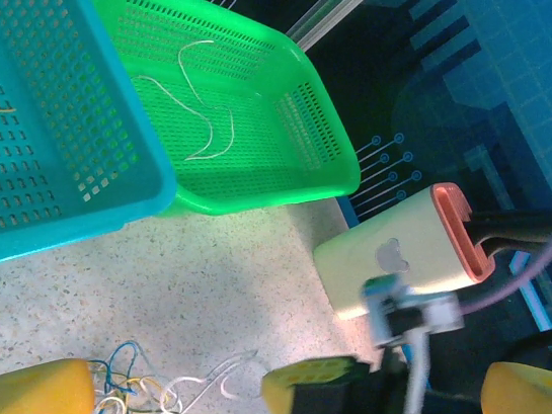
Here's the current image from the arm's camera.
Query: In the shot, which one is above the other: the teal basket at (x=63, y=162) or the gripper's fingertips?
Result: the teal basket at (x=63, y=162)
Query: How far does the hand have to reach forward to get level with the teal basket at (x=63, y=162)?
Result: around 27.3 cm
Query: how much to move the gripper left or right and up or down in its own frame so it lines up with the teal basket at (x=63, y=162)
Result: left: 20.2 cm; down: 2.6 cm
